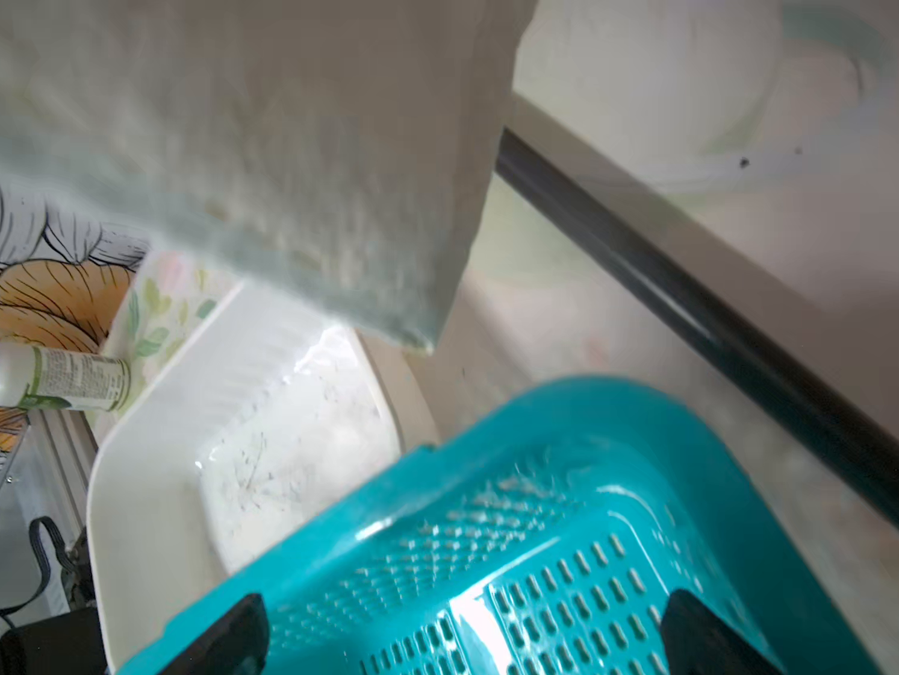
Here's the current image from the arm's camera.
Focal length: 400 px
Question: The teal basket at <468, 596> sideways from the fingers: how far?
Answer: Right: 0.1 cm

Question: depth from camera for the teal basket at <468, 596>
Answer: 21.5 cm

